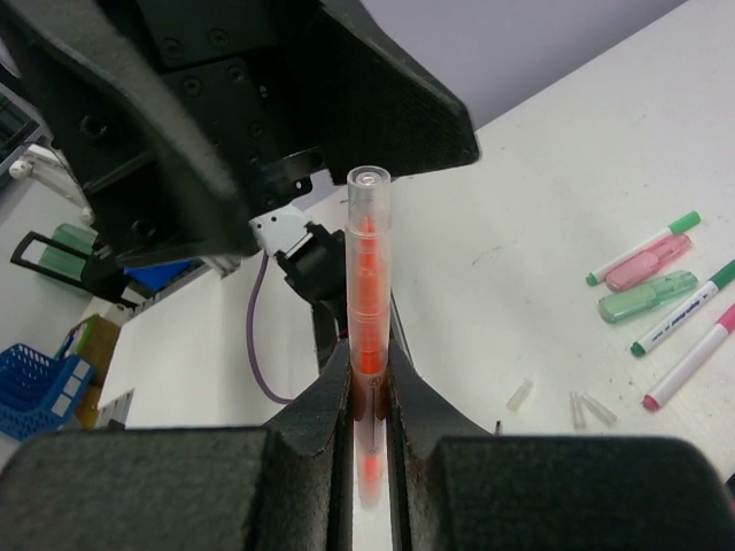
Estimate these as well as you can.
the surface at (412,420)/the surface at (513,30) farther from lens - the surface at (513,30)
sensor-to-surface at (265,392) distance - 24.2 in
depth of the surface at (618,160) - 21.5 in
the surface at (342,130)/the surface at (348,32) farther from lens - the surface at (342,130)
